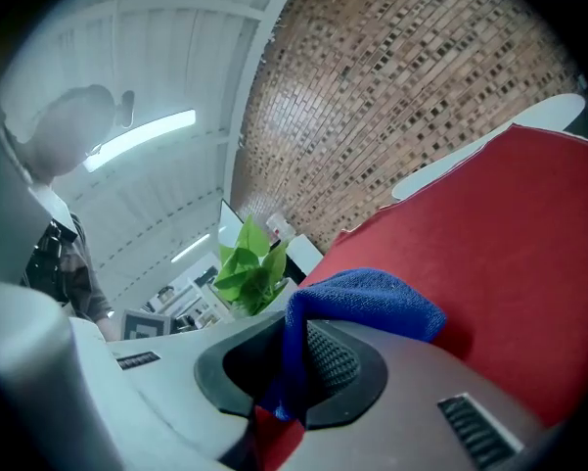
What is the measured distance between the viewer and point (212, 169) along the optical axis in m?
3.144

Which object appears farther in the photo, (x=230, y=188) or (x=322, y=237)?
(x=230, y=188)

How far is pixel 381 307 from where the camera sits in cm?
9.0

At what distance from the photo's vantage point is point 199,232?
4.768m

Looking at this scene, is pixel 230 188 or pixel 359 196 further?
pixel 230 188

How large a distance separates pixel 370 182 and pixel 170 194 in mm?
3766

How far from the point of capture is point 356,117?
1.085 m

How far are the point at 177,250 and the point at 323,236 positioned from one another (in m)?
4.900

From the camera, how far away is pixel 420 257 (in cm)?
19.3

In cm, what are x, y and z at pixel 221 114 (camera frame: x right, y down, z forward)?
(-127.6, -215.1, 204.3)

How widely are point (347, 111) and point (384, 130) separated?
381 mm

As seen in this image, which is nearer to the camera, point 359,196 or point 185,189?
point 359,196

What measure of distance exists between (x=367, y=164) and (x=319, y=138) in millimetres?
588

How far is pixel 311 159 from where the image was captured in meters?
1.650

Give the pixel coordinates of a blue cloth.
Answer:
(361, 301)

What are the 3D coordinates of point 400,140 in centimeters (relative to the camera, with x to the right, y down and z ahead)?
(90.0, -80.9, 97.1)

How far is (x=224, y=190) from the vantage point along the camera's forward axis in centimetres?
368.5

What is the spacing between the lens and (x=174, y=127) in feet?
4.176
